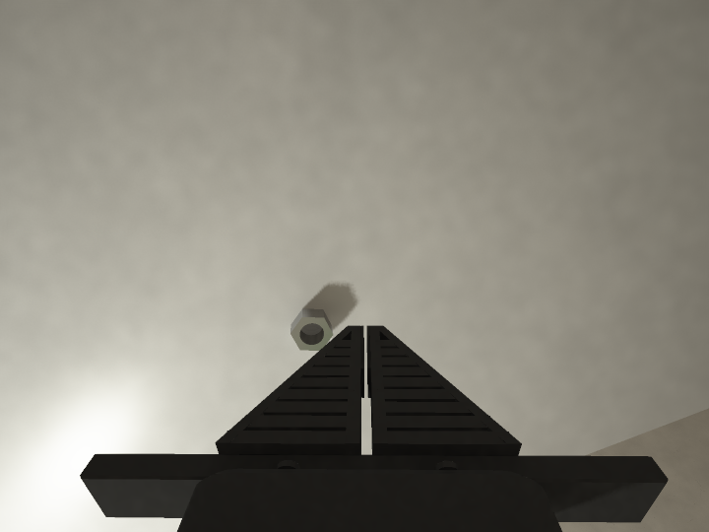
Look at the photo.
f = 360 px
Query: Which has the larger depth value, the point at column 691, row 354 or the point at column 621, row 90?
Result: The point at column 691, row 354.
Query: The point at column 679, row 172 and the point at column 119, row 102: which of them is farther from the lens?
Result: The point at column 679, row 172.
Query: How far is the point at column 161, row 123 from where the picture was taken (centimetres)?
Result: Roughly 20.6 centimeters.
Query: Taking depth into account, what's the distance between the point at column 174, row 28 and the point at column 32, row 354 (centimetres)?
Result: Roughly 22.6 centimeters.
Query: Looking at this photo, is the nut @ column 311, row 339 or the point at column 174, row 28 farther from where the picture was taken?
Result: The nut @ column 311, row 339.
